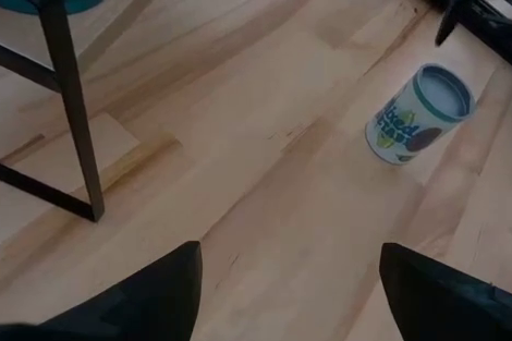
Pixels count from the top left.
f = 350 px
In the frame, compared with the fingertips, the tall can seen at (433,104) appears higher.
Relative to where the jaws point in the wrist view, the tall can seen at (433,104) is 2.9cm up.
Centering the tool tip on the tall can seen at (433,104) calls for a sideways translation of 13.8cm right.
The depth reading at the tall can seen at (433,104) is 31.1cm.
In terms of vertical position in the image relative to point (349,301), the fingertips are further up.
